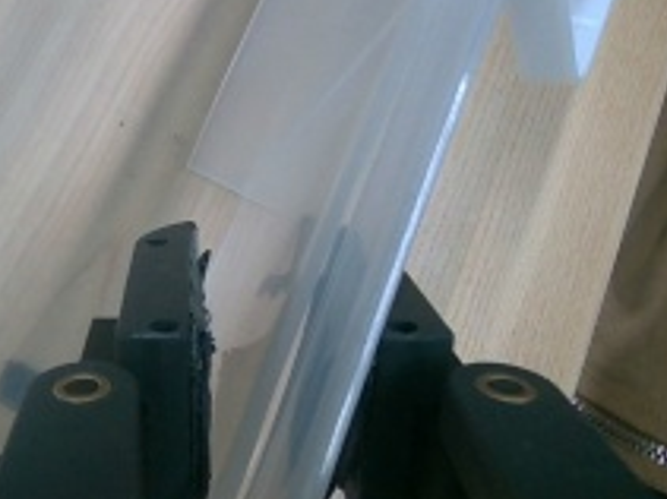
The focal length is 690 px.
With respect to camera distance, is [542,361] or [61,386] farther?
[542,361]

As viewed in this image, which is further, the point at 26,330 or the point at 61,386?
the point at 26,330

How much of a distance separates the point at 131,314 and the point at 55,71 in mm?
104

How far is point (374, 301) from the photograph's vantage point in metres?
0.083

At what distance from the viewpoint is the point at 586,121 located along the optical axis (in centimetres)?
21.3

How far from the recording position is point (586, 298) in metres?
0.201

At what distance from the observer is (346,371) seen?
8.2 centimetres

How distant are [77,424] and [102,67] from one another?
0.403 ft

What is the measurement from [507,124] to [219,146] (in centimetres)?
8.2

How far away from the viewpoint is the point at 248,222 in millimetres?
171

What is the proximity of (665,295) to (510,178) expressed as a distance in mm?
82

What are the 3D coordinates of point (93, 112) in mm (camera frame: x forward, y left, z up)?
(163, 59, 34)

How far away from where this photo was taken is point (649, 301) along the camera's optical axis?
0.246 metres

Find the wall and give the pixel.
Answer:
(355, 279)

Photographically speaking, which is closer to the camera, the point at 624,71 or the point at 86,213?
the point at 86,213

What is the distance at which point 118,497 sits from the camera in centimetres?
5.7

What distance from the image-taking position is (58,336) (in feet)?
0.490

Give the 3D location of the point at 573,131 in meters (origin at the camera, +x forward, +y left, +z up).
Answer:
(0.211, -0.066, 0.033)
